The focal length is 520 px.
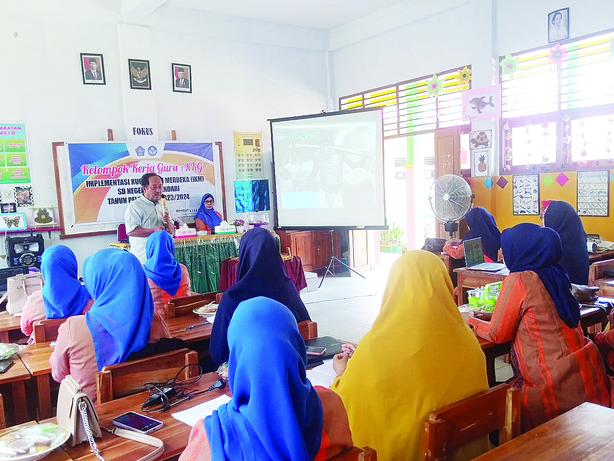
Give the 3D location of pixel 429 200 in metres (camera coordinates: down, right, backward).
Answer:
(-0.33, 1.32, -5.64)

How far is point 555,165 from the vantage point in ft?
18.8

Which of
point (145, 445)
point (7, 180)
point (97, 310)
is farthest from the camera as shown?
point (7, 180)

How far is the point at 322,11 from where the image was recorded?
24.9 ft

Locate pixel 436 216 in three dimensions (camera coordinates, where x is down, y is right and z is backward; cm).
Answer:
(-15, 143, -574)

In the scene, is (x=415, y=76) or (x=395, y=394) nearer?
(x=395, y=394)

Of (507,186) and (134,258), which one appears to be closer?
(134,258)

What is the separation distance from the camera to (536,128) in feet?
19.2

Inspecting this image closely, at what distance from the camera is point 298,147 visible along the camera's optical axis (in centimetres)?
671

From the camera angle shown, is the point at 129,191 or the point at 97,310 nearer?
the point at 97,310

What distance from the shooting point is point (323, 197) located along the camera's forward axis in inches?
260

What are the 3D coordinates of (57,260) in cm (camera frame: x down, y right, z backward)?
(18, -148, -300)

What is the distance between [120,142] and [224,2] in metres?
2.37

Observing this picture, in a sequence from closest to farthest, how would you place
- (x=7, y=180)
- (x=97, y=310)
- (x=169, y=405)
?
1. (x=169, y=405)
2. (x=97, y=310)
3. (x=7, y=180)

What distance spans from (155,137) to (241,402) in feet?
20.6

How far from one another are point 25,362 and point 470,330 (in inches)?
79.8

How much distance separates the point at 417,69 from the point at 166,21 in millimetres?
3511

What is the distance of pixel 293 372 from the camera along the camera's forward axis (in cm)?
116

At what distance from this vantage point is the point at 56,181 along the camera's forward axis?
6.31 metres

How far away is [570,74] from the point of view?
18.2 ft

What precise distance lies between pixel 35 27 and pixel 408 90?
489 cm

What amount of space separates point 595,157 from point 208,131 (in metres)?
4.94

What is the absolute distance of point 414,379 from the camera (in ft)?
5.24
